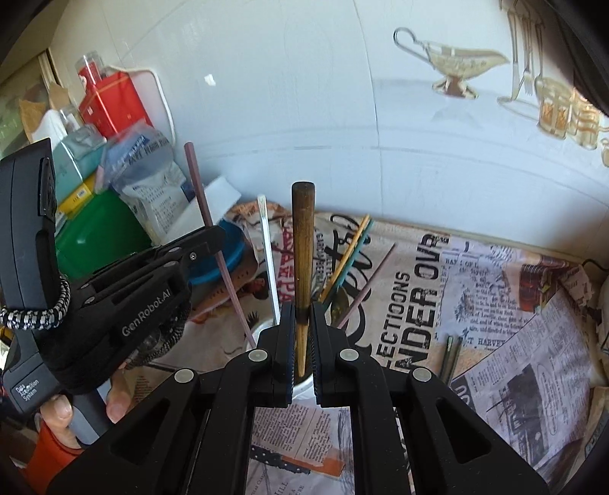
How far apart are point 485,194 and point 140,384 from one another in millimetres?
631

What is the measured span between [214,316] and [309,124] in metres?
0.331

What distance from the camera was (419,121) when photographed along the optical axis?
21.6 cm

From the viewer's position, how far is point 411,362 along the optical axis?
0.816 ft

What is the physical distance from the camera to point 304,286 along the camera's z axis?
0.122 meters

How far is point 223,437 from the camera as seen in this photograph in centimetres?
4.2

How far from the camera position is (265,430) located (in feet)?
0.769

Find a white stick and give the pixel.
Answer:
(268, 259)

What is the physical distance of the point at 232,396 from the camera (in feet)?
0.187

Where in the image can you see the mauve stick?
(231, 291)

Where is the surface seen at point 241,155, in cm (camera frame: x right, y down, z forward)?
(-9.4, -16.1, 36.4)

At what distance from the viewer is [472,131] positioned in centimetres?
18.9

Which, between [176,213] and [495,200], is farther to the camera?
[176,213]

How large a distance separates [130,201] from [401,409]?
15.33 inches

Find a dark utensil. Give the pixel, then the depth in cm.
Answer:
(451, 356), 23.4 cm

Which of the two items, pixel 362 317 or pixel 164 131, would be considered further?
pixel 164 131

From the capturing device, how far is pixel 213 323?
360 mm

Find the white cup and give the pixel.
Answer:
[302,387]

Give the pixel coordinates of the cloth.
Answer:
(514, 305)

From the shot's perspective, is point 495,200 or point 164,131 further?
point 164,131

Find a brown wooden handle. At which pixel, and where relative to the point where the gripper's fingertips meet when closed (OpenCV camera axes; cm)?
(303,244), offset (0.2, -4.0, -1.1)

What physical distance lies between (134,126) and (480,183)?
0.546 meters

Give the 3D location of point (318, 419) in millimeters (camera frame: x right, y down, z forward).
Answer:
(25, 204, 233)
